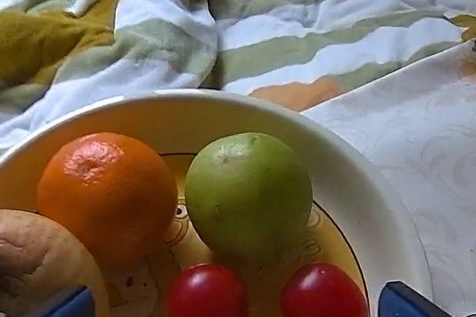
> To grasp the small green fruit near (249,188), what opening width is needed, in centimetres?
5.1 centimetres
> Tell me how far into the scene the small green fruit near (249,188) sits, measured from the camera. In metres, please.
0.203 metres
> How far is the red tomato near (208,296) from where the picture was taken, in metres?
0.190 metres
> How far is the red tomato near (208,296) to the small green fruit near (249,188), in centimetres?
4.3 centimetres
